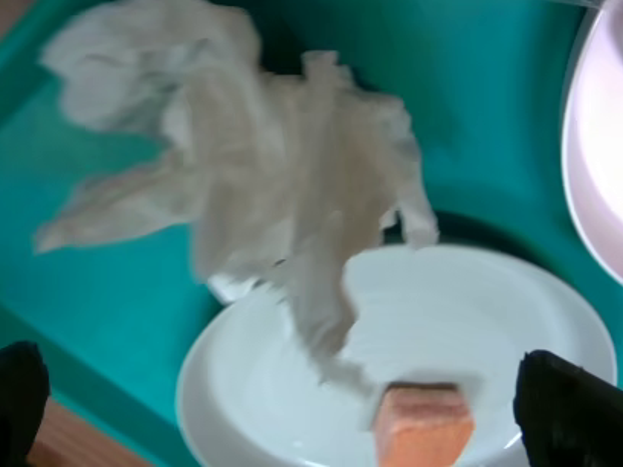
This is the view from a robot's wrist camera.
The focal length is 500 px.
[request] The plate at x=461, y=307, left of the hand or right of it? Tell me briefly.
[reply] With respect to the fingers, the plate at x=461, y=307 is located on the right.
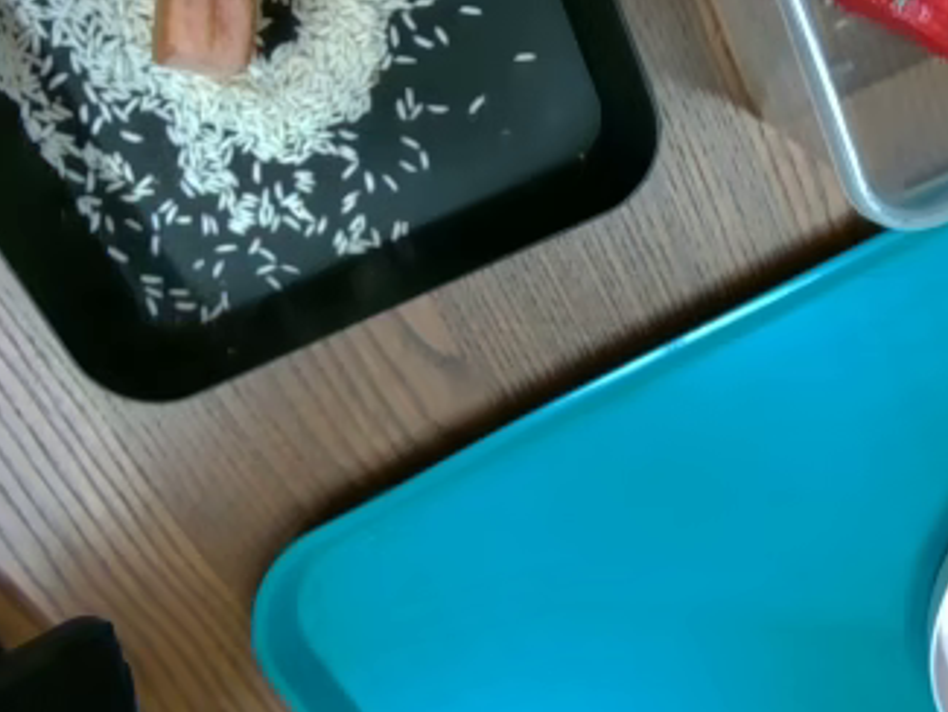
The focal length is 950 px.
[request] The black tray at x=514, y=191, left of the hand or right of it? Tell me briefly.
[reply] With respect to the fingers, the black tray at x=514, y=191 is located on the left.
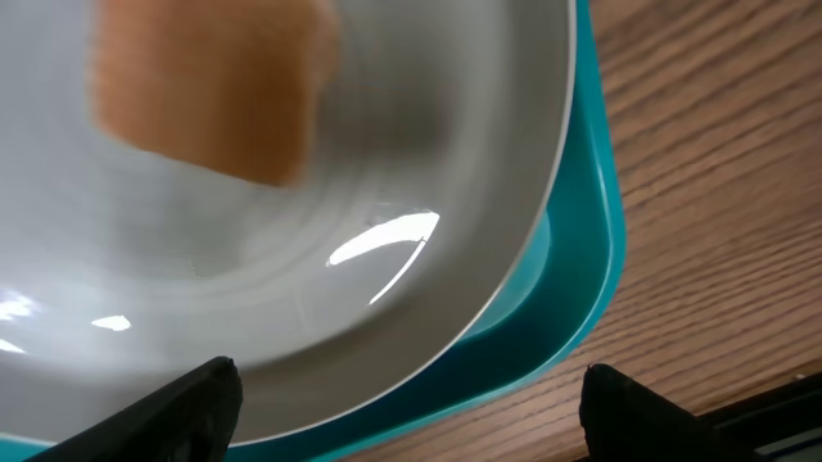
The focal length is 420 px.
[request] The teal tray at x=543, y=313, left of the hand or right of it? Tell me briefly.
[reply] With respect to the fingers, the teal tray at x=543, y=313 is located on the right.
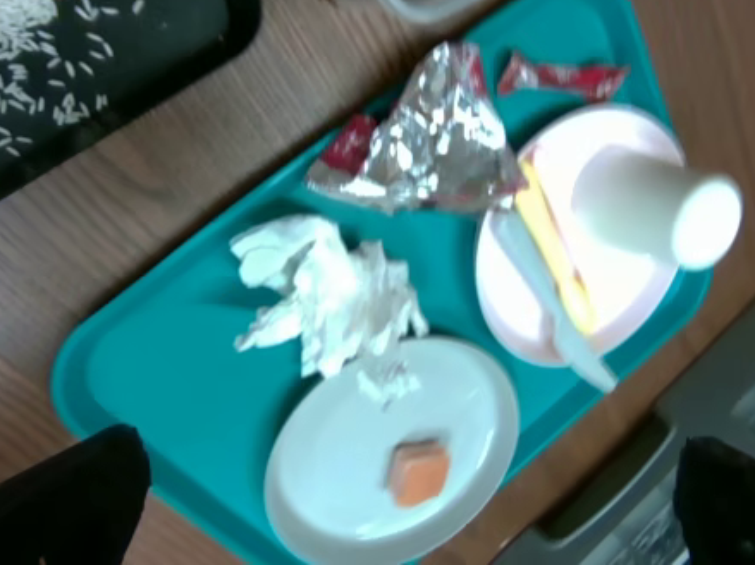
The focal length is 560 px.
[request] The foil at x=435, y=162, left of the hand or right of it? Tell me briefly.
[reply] With respect to the fingers, the foil at x=435, y=162 is located on the right.
